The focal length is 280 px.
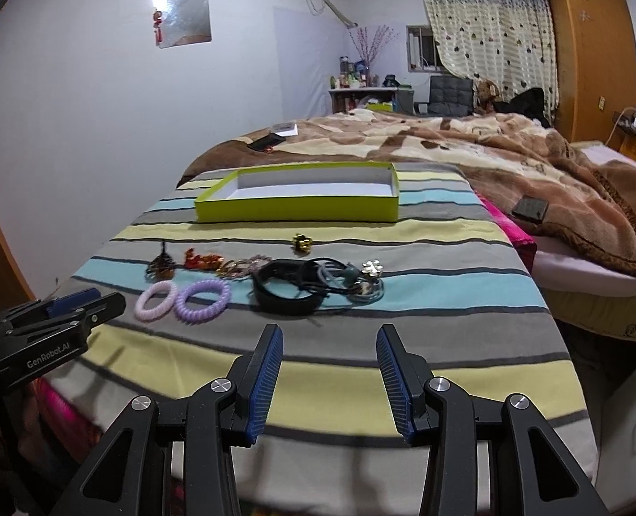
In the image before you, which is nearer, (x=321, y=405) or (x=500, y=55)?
(x=321, y=405)

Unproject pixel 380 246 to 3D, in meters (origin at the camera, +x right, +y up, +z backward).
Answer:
(0.065, 0.012, -0.282)

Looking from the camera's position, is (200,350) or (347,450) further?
(200,350)

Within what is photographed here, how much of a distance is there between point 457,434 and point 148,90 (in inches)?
72.89

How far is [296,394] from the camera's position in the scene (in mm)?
152

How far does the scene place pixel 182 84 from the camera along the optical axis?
1.339 m

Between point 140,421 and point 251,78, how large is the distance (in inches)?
87.69

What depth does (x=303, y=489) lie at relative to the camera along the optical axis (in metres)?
0.102

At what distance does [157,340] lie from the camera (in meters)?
0.194

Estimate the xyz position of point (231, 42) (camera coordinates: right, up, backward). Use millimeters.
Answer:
(-631, 1537, -1461)

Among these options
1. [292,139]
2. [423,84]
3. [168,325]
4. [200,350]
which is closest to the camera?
[200,350]

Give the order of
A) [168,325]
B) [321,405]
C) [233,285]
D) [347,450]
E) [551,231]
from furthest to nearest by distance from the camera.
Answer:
[551,231] → [233,285] → [168,325] → [321,405] → [347,450]

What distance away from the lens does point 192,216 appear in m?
0.406

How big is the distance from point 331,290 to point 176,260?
0.205m

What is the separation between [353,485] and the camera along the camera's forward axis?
103 millimetres

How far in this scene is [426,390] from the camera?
0.071m

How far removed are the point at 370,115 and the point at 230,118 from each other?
975mm

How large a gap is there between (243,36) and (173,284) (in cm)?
213.6

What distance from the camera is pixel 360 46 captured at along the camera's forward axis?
233.5 cm

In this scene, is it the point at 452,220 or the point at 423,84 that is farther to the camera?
the point at 423,84

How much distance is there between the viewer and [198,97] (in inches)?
57.65

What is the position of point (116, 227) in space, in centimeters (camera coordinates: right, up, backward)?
(-119.1, 18.3, -131.2)

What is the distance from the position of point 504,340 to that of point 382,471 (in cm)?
12.8
